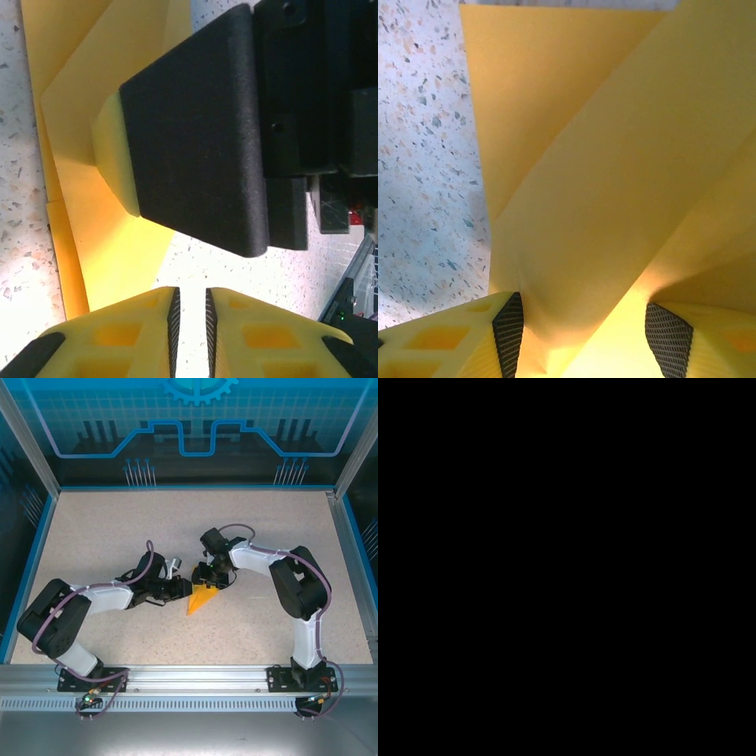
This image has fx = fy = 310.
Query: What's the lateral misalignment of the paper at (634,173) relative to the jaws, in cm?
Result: right by 0.8 centimeters
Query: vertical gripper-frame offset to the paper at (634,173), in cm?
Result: up by 4.7 centimeters
